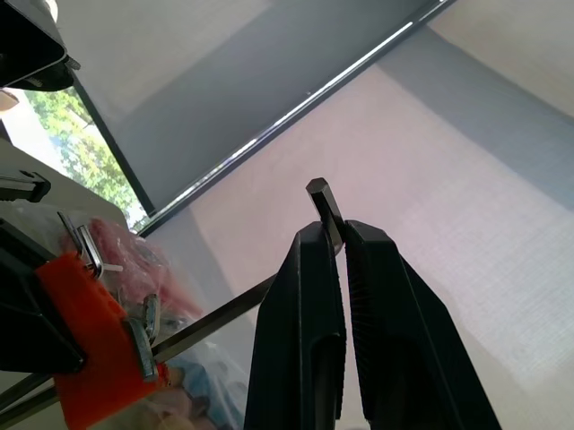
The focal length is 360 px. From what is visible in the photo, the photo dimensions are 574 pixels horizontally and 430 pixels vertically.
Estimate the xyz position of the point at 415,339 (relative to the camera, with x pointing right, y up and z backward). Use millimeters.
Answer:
(23, -22, -62)

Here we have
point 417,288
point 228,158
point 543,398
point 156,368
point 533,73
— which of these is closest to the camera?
point 417,288

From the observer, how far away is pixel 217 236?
0.852m

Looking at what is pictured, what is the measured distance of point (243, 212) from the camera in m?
0.842

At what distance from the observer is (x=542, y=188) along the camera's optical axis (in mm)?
608

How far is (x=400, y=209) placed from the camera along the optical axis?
70.2cm

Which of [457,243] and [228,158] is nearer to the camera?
[457,243]

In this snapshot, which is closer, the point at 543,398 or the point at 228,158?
the point at 543,398

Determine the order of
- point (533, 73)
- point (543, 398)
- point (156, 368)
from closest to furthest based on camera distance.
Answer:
1. point (156, 368)
2. point (543, 398)
3. point (533, 73)

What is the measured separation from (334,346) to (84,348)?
0.266 ft

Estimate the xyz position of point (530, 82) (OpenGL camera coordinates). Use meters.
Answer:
(0.473, 0.251, -0.674)

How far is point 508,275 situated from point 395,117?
0.387m

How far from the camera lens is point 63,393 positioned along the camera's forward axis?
4.04 inches

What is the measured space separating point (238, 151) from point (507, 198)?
58.6cm

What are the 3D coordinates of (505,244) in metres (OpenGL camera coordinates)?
(0.378, -0.052, -0.601)

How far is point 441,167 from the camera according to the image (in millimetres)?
694

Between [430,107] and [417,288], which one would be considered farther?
[430,107]

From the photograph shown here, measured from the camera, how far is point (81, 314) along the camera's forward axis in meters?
0.107

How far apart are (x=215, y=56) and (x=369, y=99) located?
402 mm

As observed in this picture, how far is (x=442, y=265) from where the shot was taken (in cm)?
63.3

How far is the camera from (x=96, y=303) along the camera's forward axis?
0.356 ft

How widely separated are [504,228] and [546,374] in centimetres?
23.1

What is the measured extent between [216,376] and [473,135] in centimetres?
63.0
